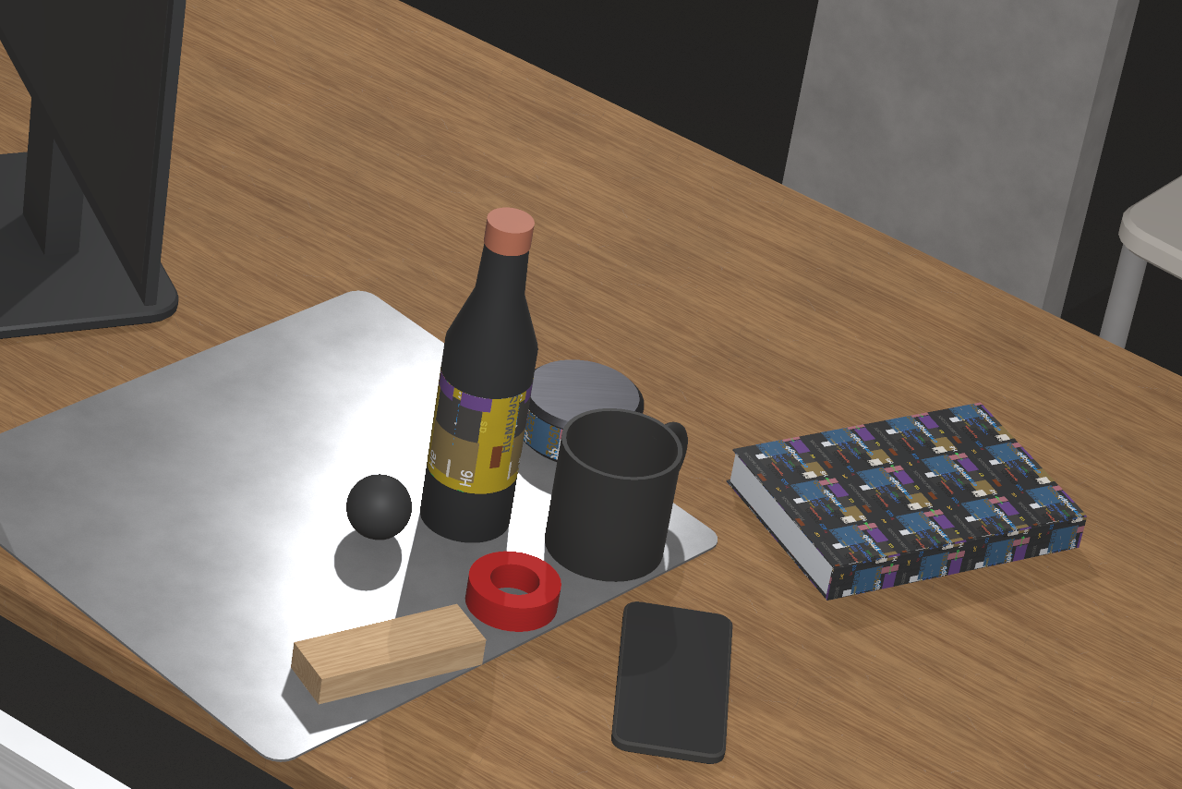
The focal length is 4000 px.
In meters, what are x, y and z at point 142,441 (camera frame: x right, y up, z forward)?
(-0.297, -0.031, 2.656)

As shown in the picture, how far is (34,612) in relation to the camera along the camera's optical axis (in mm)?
2508

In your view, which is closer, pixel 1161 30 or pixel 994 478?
pixel 994 478

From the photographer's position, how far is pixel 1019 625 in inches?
103.57

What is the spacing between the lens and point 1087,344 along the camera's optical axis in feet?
9.604

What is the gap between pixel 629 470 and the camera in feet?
8.672

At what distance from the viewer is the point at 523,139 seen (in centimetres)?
305.2

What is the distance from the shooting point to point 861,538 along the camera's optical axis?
2639 millimetres

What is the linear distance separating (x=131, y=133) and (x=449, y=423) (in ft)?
0.900

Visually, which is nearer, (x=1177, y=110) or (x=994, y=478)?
(x=994, y=478)

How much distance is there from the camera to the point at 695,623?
8.427 ft

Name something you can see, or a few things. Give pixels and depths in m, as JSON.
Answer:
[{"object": "block", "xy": [387, 653], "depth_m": 2.475}, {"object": "phone", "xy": [672, 683], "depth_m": 2.514}]

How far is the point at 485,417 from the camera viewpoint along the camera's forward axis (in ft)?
8.394

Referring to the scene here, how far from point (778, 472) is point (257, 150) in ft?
1.748

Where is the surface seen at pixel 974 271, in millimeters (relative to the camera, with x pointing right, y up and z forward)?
(377, 121, 3938)

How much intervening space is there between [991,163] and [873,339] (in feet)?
3.339

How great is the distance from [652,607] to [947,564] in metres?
0.216

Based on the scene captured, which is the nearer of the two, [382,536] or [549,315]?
[382,536]
